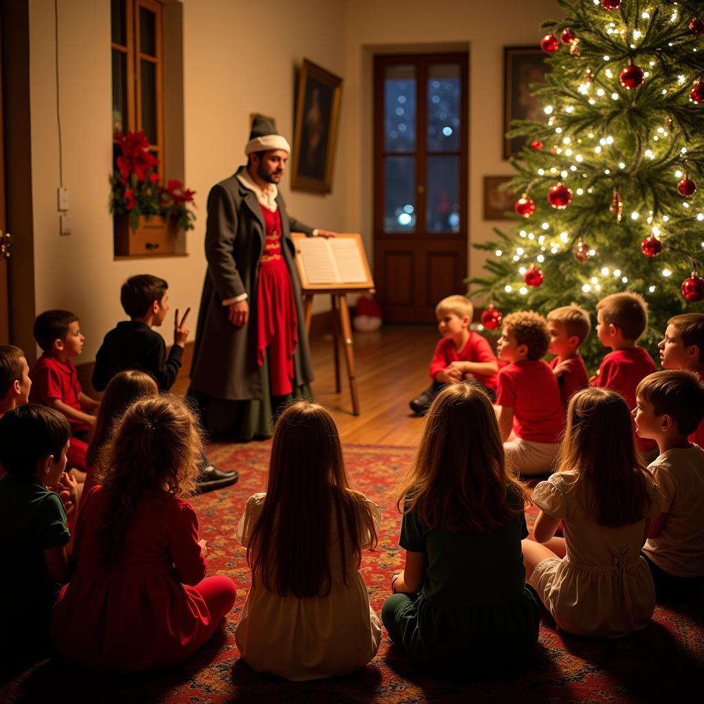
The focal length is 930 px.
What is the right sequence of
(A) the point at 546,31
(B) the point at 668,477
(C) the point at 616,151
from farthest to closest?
(A) the point at 546,31 → (C) the point at 616,151 → (B) the point at 668,477

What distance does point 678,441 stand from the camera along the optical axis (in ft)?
8.58

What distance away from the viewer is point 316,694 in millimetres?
2127

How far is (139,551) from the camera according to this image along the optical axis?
2203 mm

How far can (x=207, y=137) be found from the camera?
22.0 ft

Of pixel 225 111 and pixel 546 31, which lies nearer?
pixel 225 111

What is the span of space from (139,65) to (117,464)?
4373mm

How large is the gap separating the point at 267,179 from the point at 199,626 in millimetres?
3125

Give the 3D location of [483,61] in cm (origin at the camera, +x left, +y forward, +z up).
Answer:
(-139, 980, 306)

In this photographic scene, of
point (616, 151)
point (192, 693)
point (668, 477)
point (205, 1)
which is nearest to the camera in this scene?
point (192, 693)

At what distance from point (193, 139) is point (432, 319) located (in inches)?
181

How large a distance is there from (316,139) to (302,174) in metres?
0.52

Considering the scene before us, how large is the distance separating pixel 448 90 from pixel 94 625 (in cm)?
896

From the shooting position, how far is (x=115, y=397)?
2705mm

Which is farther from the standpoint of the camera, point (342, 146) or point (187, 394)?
point (342, 146)

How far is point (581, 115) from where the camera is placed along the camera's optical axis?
4621 millimetres

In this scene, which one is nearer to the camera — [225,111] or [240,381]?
[240,381]

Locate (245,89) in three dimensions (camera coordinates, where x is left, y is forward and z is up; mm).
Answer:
(843, 7348, 2075)

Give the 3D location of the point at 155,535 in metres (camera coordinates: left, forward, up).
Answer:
(0.47, 2.20, -0.43)

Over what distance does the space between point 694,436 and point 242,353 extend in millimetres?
2377

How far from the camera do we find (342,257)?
5711 mm

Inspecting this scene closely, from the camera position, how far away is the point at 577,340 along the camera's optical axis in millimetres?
4129

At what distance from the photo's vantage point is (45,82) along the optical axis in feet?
15.3
